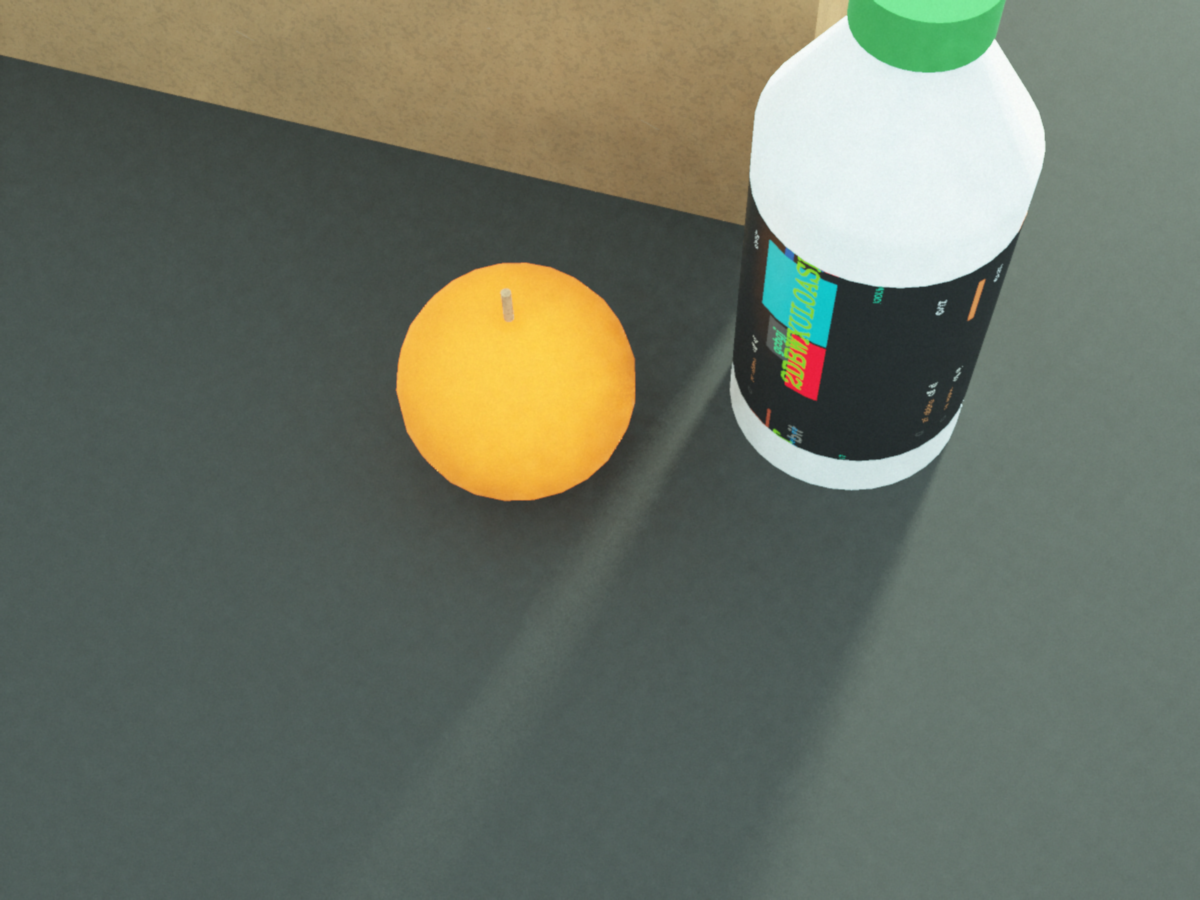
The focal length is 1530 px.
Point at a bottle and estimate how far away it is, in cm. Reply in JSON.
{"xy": [878, 237], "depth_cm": 31.8}
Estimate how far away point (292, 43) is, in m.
0.45
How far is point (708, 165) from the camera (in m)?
0.44
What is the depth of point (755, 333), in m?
0.38
